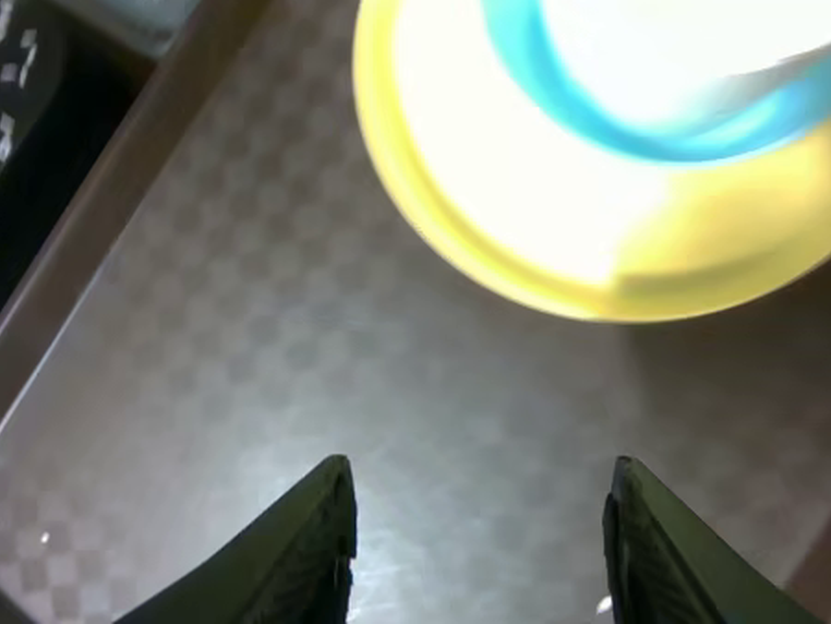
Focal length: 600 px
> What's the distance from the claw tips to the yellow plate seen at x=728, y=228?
About 0.143 m.
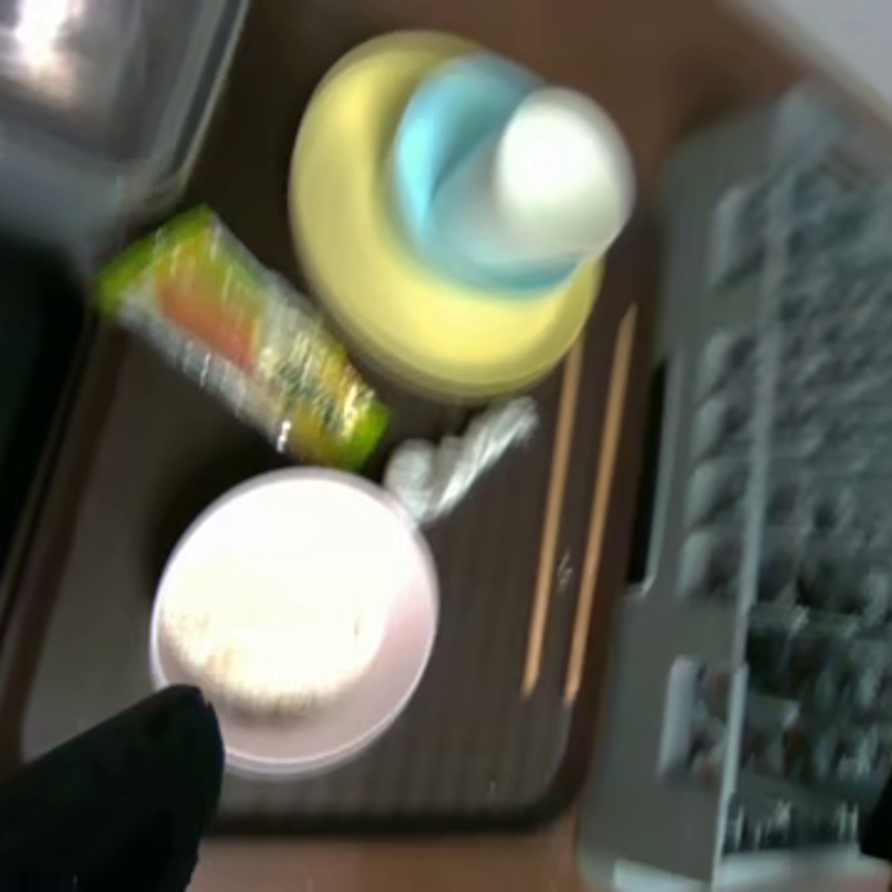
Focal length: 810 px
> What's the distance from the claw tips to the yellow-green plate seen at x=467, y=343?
About 0.359 m.
